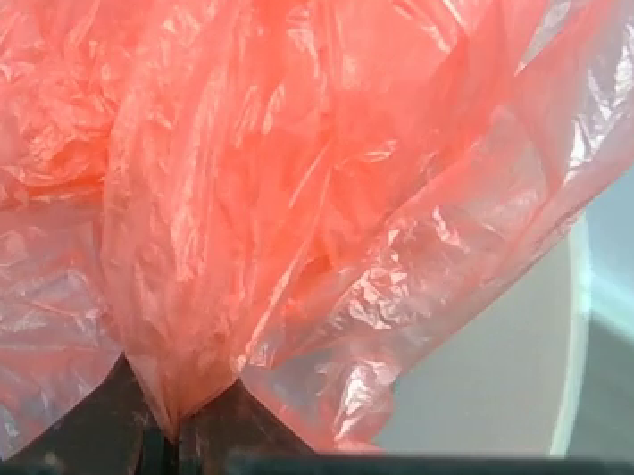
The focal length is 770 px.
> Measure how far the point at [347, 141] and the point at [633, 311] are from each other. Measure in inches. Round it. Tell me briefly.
A string stretched from the point at [347, 141] to the point at [633, 311] would measure 24 inches.
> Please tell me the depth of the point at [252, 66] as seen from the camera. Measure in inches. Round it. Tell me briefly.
The depth of the point at [252, 66] is 5 inches.
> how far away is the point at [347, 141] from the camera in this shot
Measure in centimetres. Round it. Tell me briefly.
The estimated depth of the point at [347, 141] from the camera is 13 centimetres.
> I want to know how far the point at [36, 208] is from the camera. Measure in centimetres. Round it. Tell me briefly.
The depth of the point at [36, 208] is 13 centimetres.
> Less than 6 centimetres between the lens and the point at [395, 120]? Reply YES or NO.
NO
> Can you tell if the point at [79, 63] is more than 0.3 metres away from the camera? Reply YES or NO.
NO
